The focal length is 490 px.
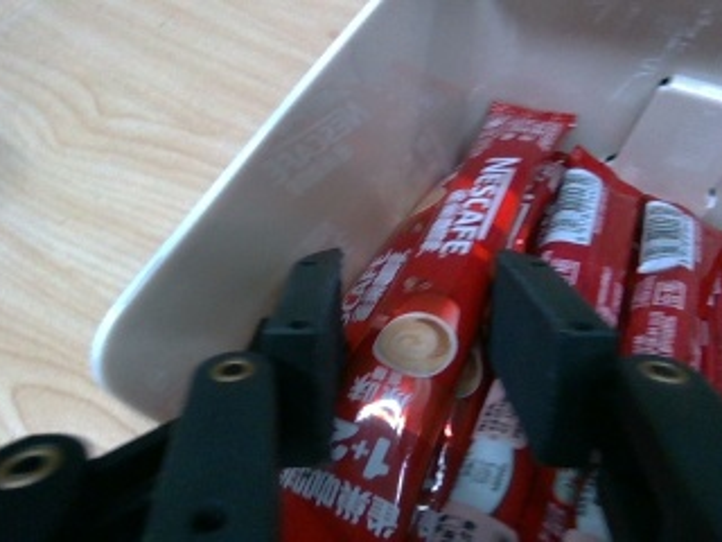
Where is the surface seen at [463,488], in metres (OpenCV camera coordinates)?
(0.017, 0.035, 0.078)

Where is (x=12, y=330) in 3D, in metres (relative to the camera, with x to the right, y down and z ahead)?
(-0.139, 0.024, 0.196)

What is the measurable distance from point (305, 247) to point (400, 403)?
32 mm

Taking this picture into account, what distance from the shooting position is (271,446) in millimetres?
54

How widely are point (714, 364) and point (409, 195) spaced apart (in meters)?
0.084

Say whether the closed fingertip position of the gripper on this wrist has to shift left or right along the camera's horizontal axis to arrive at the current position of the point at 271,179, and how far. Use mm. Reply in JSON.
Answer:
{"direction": "left", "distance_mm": 26}

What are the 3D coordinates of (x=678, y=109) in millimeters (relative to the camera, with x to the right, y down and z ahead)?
(83, -42, 126)

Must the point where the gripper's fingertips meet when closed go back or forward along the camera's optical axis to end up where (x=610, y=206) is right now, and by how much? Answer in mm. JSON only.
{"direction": "forward", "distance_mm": 23}

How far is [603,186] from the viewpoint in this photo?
139mm

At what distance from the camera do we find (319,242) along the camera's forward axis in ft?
0.302

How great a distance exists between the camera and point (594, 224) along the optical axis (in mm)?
124

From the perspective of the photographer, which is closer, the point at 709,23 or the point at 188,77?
the point at 709,23

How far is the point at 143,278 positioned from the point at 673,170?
145 millimetres

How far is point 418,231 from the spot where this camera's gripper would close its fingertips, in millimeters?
16

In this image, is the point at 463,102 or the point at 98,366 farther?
the point at 463,102

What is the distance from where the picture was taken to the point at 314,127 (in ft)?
0.291

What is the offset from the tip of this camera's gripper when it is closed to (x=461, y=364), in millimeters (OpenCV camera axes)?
(7, 10, -24)

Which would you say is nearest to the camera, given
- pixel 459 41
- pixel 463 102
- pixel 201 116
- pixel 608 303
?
pixel 608 303

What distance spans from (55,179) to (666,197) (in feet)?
0.839

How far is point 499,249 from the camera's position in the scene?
0.102m

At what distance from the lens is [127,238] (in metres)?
0.213

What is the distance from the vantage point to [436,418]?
0.269ft

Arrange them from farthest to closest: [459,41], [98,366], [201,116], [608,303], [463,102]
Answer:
[201,116] → [463,102] → [459,41] → [608,303] → [98,366]

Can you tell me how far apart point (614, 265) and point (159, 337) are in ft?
0.338

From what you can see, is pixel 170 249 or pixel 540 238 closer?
pixel 170 249

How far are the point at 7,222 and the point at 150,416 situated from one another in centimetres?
20.9

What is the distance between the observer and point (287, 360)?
70 millimetres
